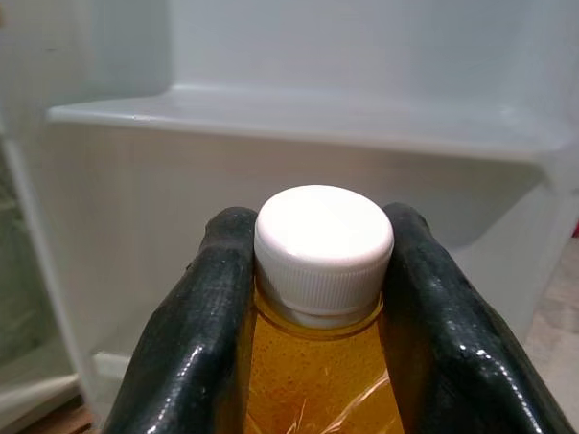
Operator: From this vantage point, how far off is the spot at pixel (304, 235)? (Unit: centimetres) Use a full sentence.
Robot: The spot at pixel (304, 235) is at a depth of 7.3 cm.
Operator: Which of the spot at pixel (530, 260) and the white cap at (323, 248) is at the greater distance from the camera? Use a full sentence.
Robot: Of the pair the spot at pixel (530, 260) and the white cap at (323, 248), the one farther out is the spot at pixel (530, 260).
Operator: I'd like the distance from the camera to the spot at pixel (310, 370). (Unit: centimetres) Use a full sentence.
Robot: The distance between the lens and the spot at pixel (310, 370) is 8.4 cm.
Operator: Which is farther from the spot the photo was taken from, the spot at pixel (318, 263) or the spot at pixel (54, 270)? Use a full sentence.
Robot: Ranking the spot at pixel (318, 263) and the spot at pixel (54, 270) by depth, the farther comes out as the spot at pixel (54, 270).
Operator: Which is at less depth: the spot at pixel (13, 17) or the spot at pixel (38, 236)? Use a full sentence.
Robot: Checking the spot at pixel (13, 17) against the spot at pixel (38, 236), the one with less depth is the spot at pixel (13, 17).
